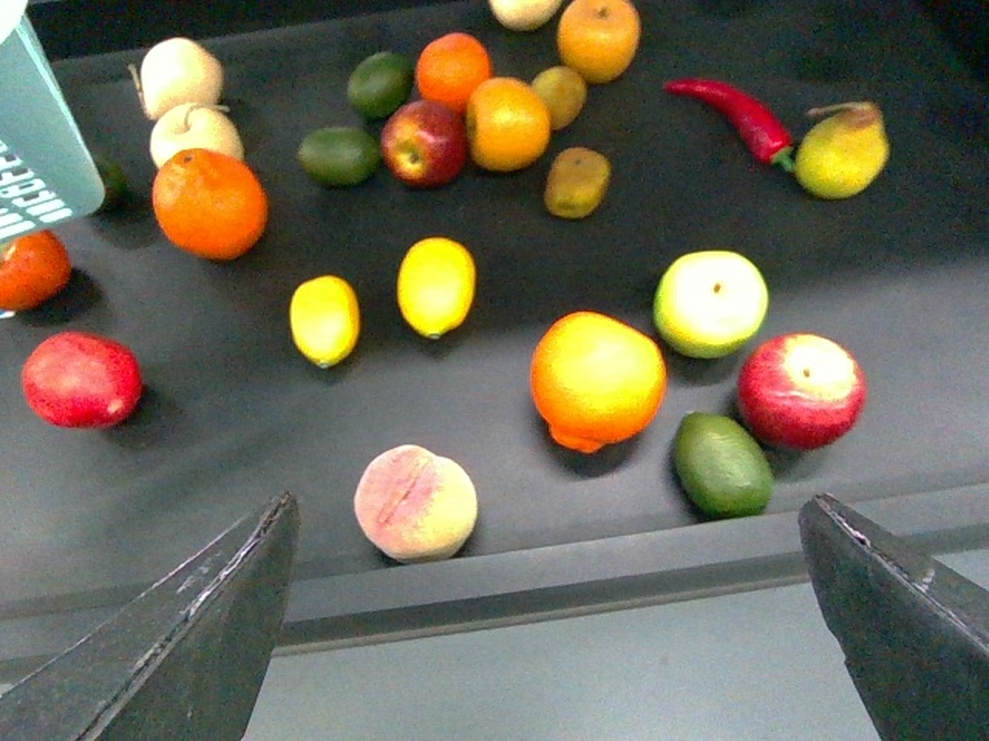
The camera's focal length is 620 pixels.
Reading the image from left to right, which do you come to first, the round orange citrus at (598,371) or the smaller yellow oval fruit at (325,312)? Answer: the smaller yellow oval fruit
If you number the objects in this photo along a horizontal line so that the round orange citrus gets a smaller number than the smaller yellow oval fruit at (325,312), do you start counting from the right or left? Answer: right
From the viewpoint of someone looking back toward the camera, is the lemon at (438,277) right of the red apple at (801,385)? Answer: yes
Which side of the red apple, right or left from the camera's view, can a gripper come in from sideways with no risk of bumping the lemon? Answer: right
